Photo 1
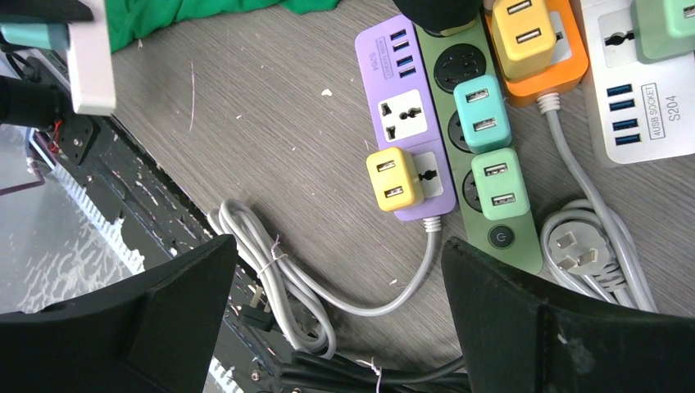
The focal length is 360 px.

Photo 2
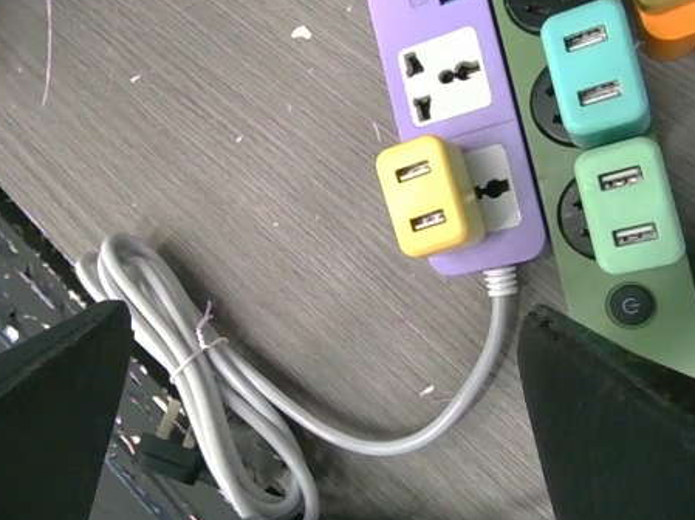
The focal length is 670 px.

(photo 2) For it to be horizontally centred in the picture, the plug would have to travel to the left.
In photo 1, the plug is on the right.
